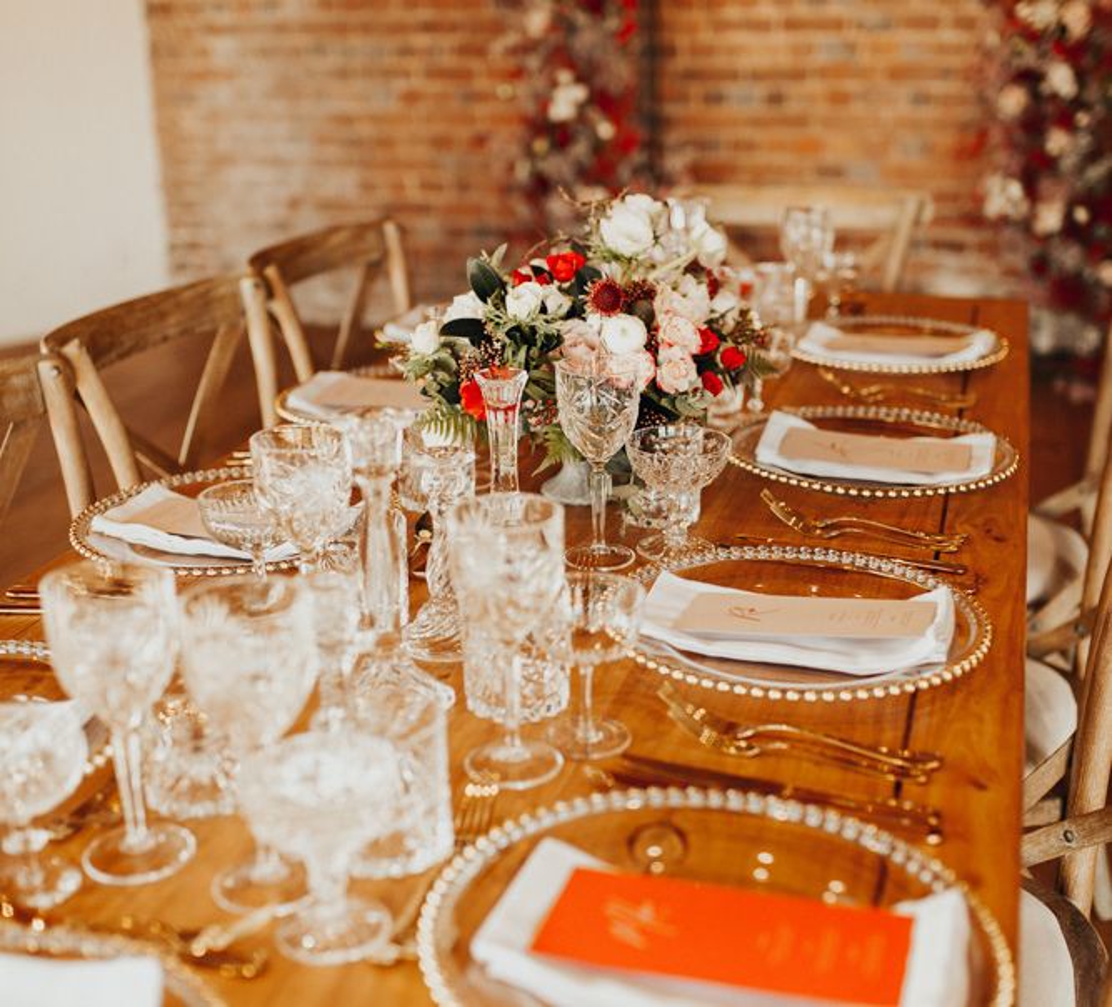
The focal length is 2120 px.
(1) So is the gold cutlery near (841,802) further from the camera than 0.85 m, would you say? Answer yes or no.
Solution: yes
(2) How far away does the gold beaded charger plate near (702,857) sit from the point where this was shot, in meters? Round it.
Solution: 1.18 m
(3) What's the camera's distance to the printed name card near (729,939), in meters? Round it.
Solution: 1.09 m
(4) Is the distance from the camera to the surface at (779,634) greater than the distance to the surface at (310,761)? Answer yes or no.
Solution: yes
(5) What is the Euclidean distance between the printed name card near (729,939) and the crystal wine glass near (249,694), in meters? Round it.
Solution: 0.29 m
(6) Between the surface at (974,862) and the surface at (934,654), which is further from where the shot was taken?
Solution: the surface at (934,654)
(7) What depth does the camera see the crystal wine glass near (249,694) at, in meters? Round it.
Solution: 1.16 m
(8) Can you estimate how far the gold beaded charger plate near (702,857) is from the white folded napkin near (632,989), in meters? Round it.
Solution: 0.14 m
